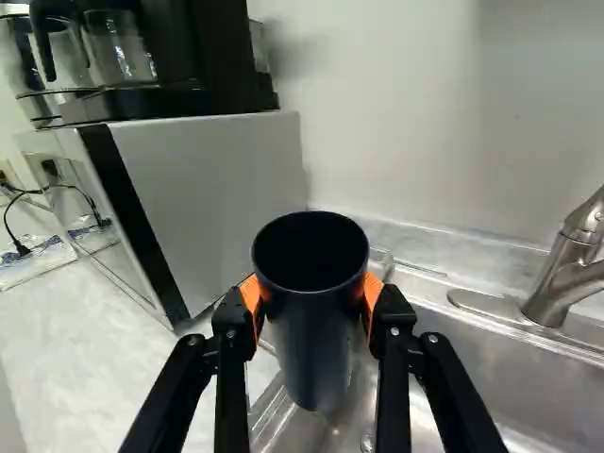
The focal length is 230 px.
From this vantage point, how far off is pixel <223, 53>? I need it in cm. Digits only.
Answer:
34.0
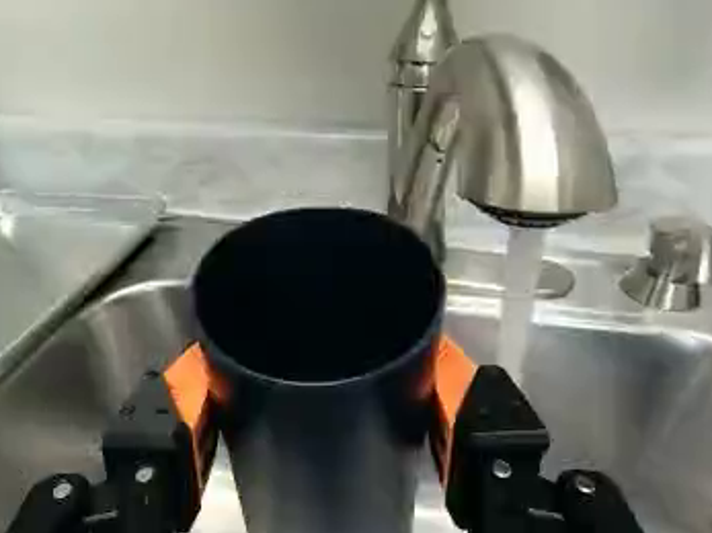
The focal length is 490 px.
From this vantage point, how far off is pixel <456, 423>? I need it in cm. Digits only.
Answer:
13.8
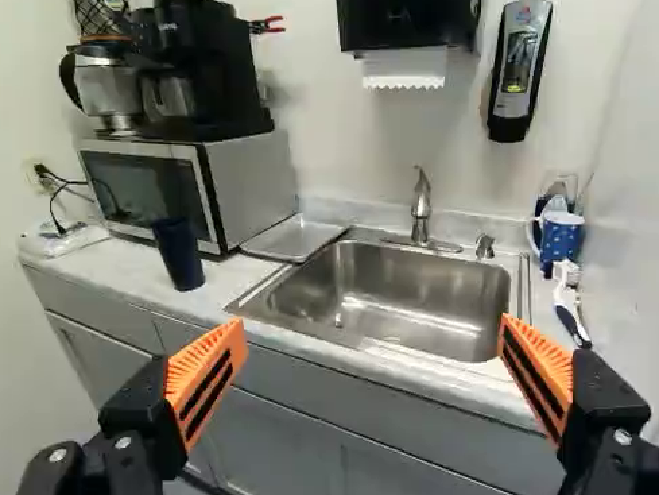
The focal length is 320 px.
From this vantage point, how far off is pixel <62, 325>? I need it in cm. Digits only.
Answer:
108.1
